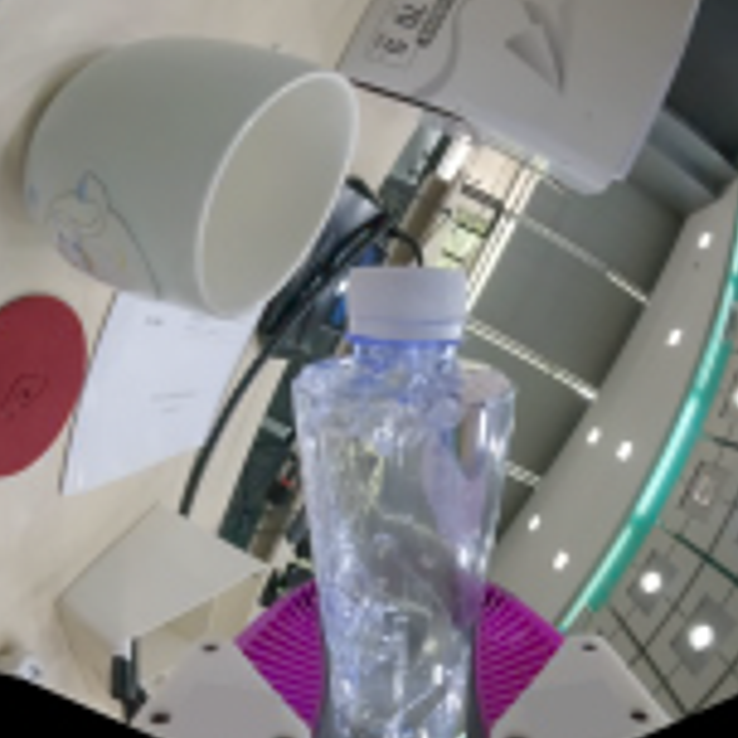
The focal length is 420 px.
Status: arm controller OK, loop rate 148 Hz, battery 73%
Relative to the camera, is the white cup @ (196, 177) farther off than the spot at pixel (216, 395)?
Nope.
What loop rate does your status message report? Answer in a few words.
148 Hz
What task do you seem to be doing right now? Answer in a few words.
Gripping a clear plastic bottle
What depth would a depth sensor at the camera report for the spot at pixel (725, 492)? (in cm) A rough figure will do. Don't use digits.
One hundred ninety-one centimetres.
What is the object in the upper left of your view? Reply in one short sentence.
It is a pale cup with a cartoon drawing on its side.
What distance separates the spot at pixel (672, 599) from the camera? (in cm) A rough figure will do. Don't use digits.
One hundred eighty-eight centimetres.
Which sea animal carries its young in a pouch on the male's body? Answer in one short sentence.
The male seahorse carries the young in a pouch.
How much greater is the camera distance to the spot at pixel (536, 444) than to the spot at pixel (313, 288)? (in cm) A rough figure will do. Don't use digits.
Four hundred fifty-six centimetres.
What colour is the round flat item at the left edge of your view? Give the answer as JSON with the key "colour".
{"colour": "red"}
